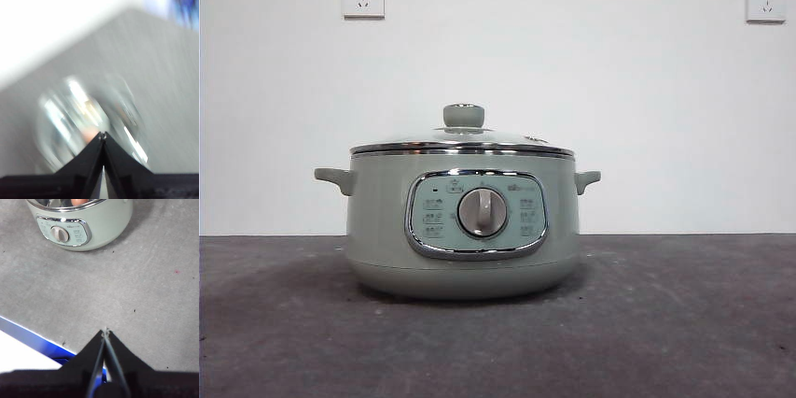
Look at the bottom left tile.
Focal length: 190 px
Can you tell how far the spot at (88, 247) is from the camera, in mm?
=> Around 437 millimeters.
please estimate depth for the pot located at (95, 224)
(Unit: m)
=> Looks like 0.383 meters.
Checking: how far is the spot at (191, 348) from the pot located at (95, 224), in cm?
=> About 30.6 centimeters apart.
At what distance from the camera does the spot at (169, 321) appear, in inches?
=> I'd say 14.6 inches.
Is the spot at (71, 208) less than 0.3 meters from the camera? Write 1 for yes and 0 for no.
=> 0
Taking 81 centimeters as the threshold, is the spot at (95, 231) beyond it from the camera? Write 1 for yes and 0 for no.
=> 0
